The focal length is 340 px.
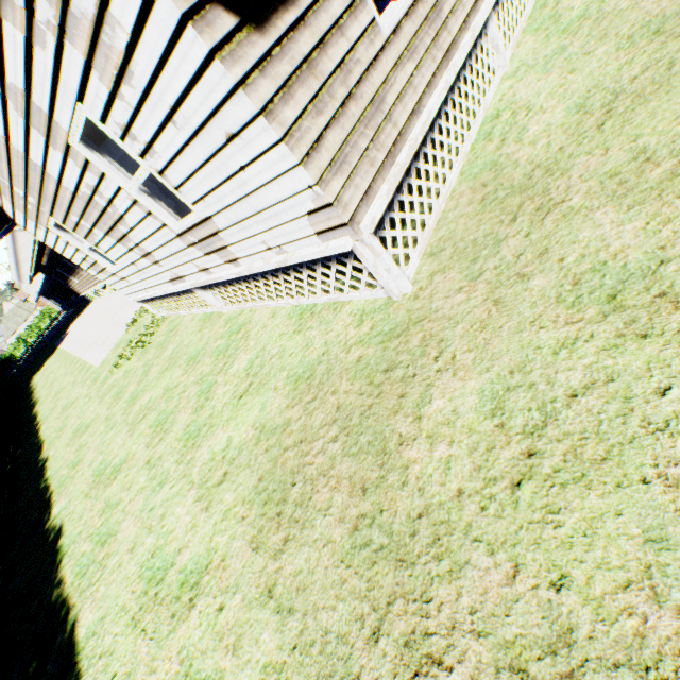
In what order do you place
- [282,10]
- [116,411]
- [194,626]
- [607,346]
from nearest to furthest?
[607,346]
[282,10]
[194,626]
[116,411]

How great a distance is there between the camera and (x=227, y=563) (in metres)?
3.51

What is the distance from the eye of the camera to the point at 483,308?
3.32 metres

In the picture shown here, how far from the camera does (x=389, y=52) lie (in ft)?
12.4

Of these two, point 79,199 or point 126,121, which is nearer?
point 126,121

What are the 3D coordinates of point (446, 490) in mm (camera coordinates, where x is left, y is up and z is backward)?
(-808, -1138, -2574)

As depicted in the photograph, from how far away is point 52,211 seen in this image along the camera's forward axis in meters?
6.96

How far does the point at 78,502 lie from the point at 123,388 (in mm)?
3315

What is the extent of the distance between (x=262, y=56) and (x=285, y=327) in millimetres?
3573

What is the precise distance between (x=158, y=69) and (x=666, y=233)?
426 centimetres

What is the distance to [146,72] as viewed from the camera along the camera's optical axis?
2.87 m

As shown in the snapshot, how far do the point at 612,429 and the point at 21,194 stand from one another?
1007 centimetres

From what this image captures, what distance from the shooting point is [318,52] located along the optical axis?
3111 mm

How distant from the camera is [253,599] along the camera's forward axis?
308 centimetres

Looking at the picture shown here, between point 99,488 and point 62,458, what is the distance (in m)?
4.02

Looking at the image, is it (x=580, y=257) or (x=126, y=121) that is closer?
(x=580, y=257)

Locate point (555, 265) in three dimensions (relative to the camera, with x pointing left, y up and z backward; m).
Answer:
(-1.96, 0.68, -3.10)

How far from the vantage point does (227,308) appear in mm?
7699

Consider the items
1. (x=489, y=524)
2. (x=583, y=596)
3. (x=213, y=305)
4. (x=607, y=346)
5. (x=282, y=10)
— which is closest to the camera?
(x=583, y=596)

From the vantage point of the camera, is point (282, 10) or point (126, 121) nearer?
point (282, 10)

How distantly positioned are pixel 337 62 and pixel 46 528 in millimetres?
9861

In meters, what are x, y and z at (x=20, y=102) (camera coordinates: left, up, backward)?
(3.81, 2.83, -4.05)

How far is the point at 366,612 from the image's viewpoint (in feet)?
8.02
